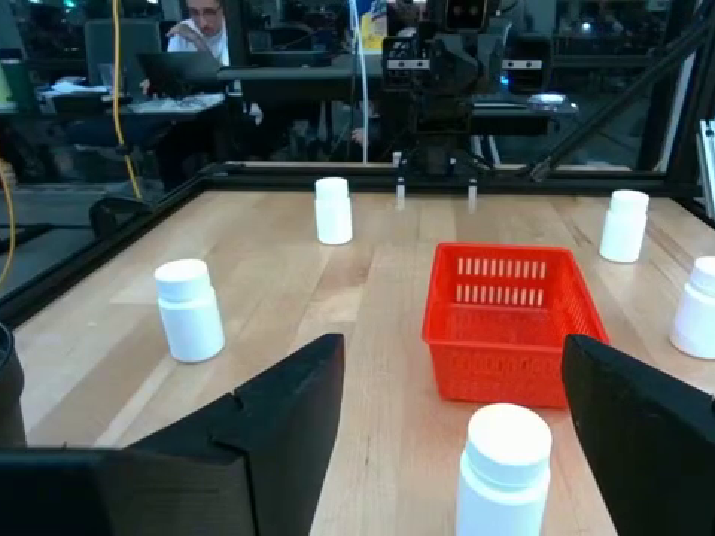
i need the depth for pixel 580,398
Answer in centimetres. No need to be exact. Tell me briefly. Measured from the camera, pixel 580,398 is 8 centimetres away.
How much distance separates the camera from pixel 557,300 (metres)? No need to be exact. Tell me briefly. The distance between the lens and pixel 557,300 is 0.41 metres.
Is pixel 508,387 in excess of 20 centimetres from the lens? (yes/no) yes
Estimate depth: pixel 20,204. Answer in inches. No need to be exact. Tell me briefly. Seen from the camera, pixel 20,204 lies at a depth of 130 inches.
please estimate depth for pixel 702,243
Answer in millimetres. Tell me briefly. The distance from the camera to pixel 702,243 is 533 millimetres.
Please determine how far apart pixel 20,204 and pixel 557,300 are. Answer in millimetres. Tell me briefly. The straight-line distance between pixel 20,204 and pixel 557,300 is 3745 millimetres.
